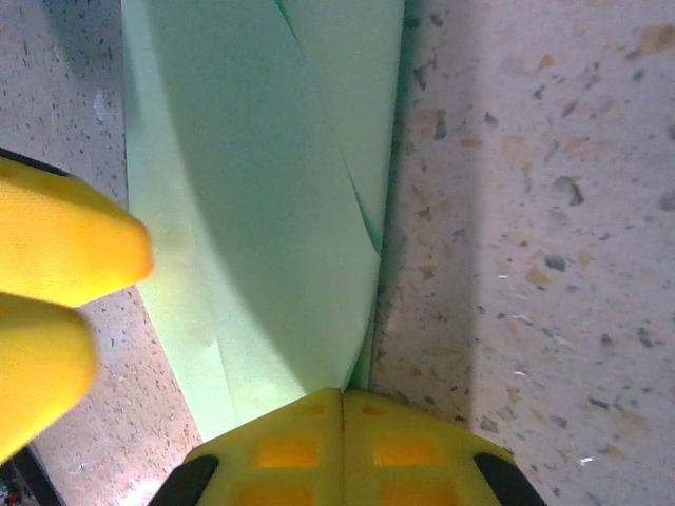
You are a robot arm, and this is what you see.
Query: You're trying to reach the green sheet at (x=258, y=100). Move left or right?
Result: left
Query: How much approach distance remains between the fingertips and the green sheet? Answer in inches. Round it.
Result: 1 inch
